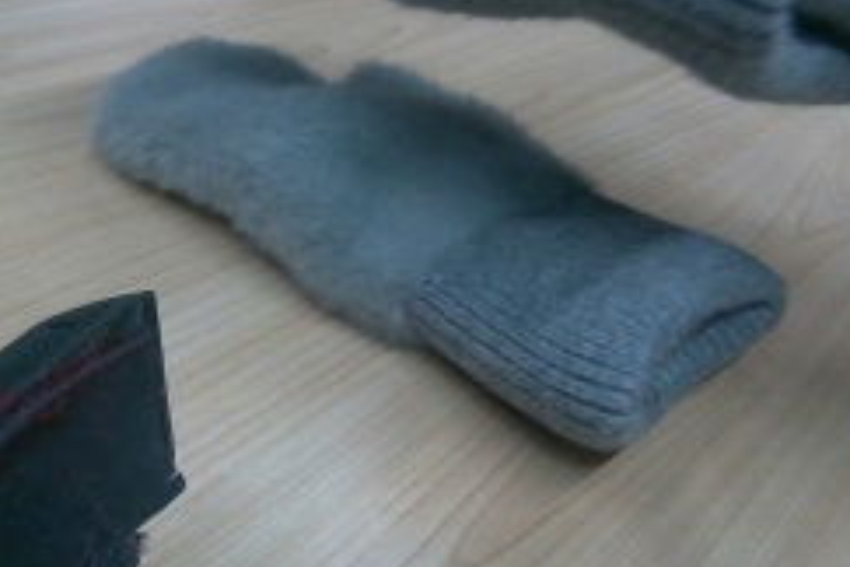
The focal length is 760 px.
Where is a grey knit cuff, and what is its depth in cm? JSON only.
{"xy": [589, 309], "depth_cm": 17.0}
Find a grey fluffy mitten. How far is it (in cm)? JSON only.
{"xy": [414, 208], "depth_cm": 20.9}
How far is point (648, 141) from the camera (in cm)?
31.9
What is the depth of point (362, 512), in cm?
15.9
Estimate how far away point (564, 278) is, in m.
0.178
